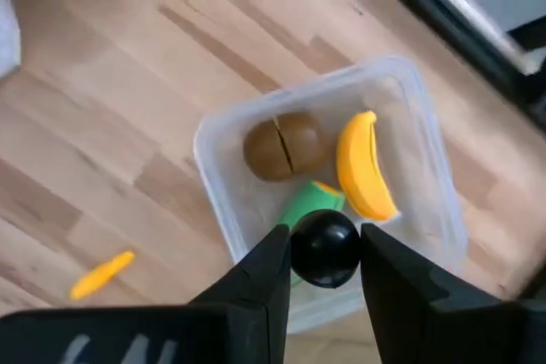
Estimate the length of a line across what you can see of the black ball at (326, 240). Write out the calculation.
Physical size ≈ 2.4 cm
Endpoints: (326, 209), (326, 287)
Size in pixels = 287 - 209 = 78 px
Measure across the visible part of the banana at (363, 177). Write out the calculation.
Physical size ≈ 8.8 cm
Endpoints: (350, 119), (373, 219)
Size in pixels = sqrt((373 - 350)^2 + (219 - 119)^2) = 103 px
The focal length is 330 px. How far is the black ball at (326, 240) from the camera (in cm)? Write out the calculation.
Depth = focal length * physical size / size in pixels = 330 * 2.4 / 78 = 10.2 cm
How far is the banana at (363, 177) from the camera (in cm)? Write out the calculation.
Depth = focal length * physical size / size in pixels = 330 * 8.8 / 103 = 28.2 cm
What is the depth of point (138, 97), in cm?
27.9
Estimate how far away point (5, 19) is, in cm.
25.0
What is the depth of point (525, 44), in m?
0.307
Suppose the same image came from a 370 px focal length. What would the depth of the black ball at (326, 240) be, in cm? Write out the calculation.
Depth = focal length * physical size / size in pixels = 370 * 2.4 / 78 = 11.4 cm
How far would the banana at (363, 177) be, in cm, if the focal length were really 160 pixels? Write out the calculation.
Depth = focal length * physical size / size in pixels = 160 * 8.8 / 103 = 13.7 cm
